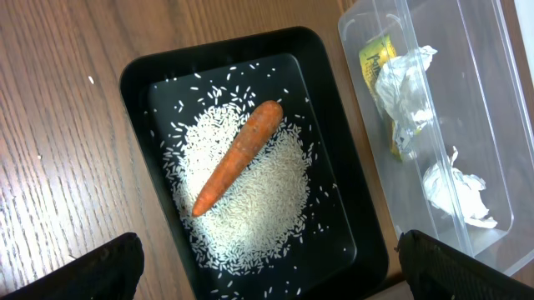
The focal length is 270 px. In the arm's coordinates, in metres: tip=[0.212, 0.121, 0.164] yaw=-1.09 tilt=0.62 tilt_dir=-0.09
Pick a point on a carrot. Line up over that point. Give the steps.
Carrot: pixel (260, 126)
Going straight down, the gripper lands at: (203, 197)
Offset right in the image ≈ 0.049 m
Offset up in the image ≈ 0.066 m
Image right, in the arm's axes = (cos(yaw), sin(yaw)) = (cos(-1.09), sin(-1.09)) = (0.462, -0.887)
Image up, in the arm's axes = (-sin(yaw), cos(yaw)) = (0.887, 0.462)
Move = offset right * image right + offset up * image up = 0.049 * (0.462, -0.887) + 0.066 * (0.887, 0.462) = (0.081, -0.013) m
New position = tip + move = (0.212, 0.121) + (0.081, -0.013) = (0.293, 0.108) m
Length of the move = sqrt(0.081^2 + (-0.013)^2) = 0.082 m
Lined up before moving (within 0.02 m)? 0.082 >= 0.02, so no
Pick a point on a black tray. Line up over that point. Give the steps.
Black tray: pixel (349, 270)
Going straight down, the gripper lands at: (203, 197)
Offset right in the image ≈ 0.164 m
Offset up in the image ≈ -0.086 m
Image right, in the arm's axes = (cos(yaw), sin(yaw)) = (cos(-1.09), sin(-1.09)) = (0.462, -0.887)
Image up, in the arm's axes = (-sin(yaw), cos(yaw)) = (0.887, 0.462)
Move = offset right * image right + offset up * image up = 0.164 * (0.462, -0.887) + (-0.086) * (0.887, 0.462) = (-0.001, -0.185) m
New position = tip + move = (0.212, 0.121) + (-0.001, -0.185) = (0.211, -0.064) m
Length of the move = sqrt((-0.001)^2 + (-0.185)^2) = 0.185 m
Lined up before moving (within 0.02 m)? 0.185 >= 0.02, so no
